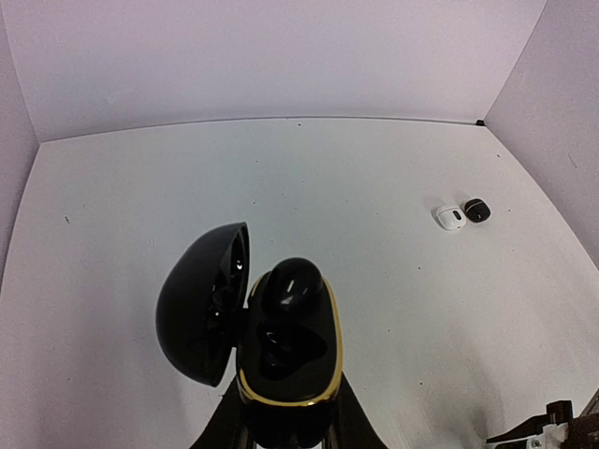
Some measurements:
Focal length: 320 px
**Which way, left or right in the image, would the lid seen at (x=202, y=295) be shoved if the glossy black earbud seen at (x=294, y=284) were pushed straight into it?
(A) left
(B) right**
A

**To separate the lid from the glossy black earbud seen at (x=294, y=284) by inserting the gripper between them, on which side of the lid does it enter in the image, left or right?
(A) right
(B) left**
A

